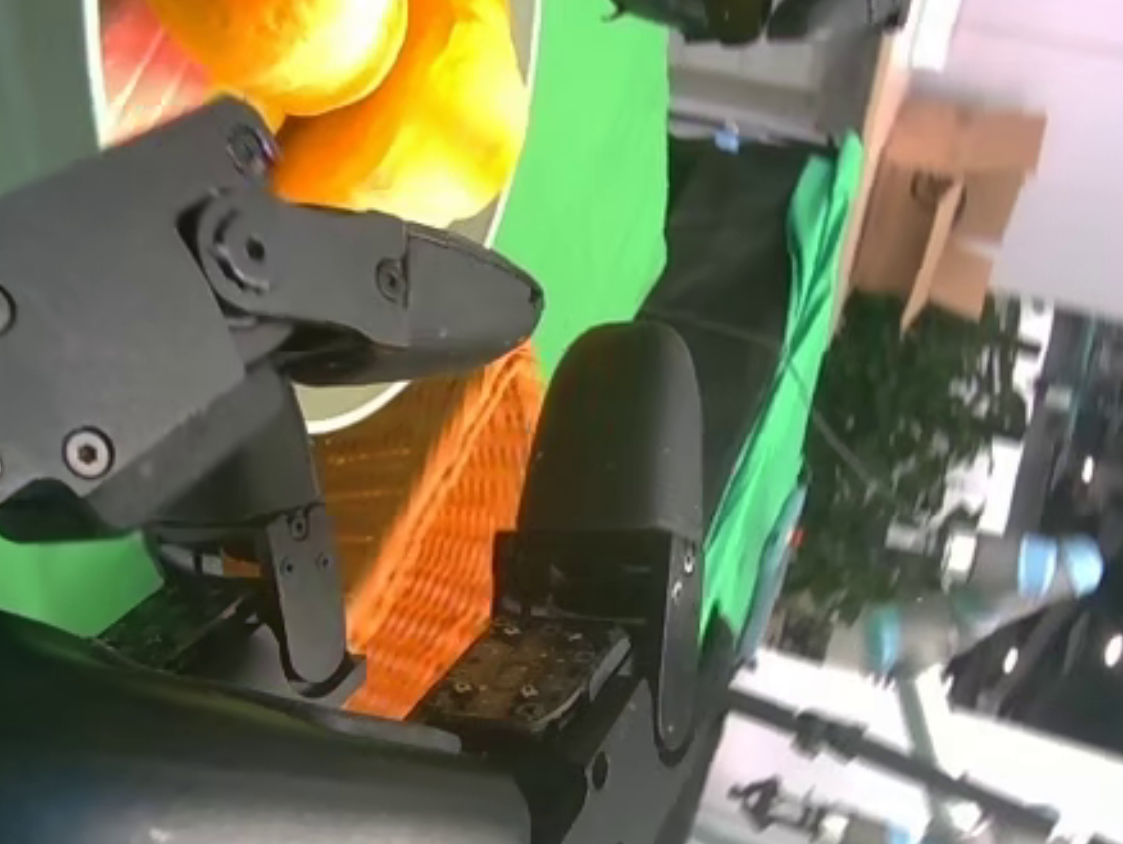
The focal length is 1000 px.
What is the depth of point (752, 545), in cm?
147.8
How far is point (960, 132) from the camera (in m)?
2.114
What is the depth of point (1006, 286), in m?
2.528
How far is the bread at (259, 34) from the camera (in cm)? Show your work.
True size ≈ 5.4 cm
Endpoints: (167, 34), (403, 34)
Size in the image = 403 − 167 = 236 px
Distance = focal length × true size / size in the image = 1000 × 5.4 / 236 = 22.9 cm
